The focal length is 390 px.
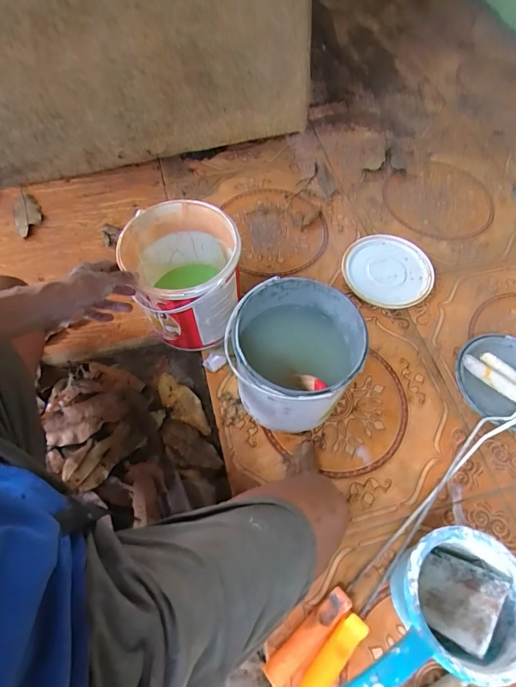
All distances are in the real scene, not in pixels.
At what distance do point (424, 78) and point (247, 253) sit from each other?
0.890 meters

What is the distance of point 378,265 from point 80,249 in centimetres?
62.9

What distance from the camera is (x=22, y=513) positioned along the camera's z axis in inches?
12.60

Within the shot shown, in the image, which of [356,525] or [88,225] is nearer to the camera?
[356,525]

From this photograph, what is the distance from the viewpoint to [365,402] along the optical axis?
67.6cm

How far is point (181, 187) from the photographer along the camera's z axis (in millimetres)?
926

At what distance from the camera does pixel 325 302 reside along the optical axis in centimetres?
59.3

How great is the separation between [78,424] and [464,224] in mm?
893

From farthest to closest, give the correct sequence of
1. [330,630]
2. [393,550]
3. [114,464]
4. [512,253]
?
[512,253] → [114,464] → [393,550] → [330,630]

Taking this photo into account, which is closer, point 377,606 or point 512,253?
point 377,606

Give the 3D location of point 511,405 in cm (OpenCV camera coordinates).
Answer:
(42.6, 10.5, 66.5)

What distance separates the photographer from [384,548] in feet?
1.859

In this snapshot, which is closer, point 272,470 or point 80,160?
point 272,470

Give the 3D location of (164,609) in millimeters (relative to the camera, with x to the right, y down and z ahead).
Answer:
(-84, 239, 355)

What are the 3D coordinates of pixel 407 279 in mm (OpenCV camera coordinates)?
(302, -129, 797)

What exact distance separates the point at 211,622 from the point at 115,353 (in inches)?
19.37

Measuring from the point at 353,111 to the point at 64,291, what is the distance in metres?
1.043

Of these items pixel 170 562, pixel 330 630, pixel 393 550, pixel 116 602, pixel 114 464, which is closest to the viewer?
pixel 116 602

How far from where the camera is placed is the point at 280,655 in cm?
49.4

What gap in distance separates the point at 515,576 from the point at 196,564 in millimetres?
367

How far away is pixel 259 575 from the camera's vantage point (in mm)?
409

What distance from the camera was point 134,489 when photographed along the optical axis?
24.59 inches

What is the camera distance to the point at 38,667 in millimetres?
286
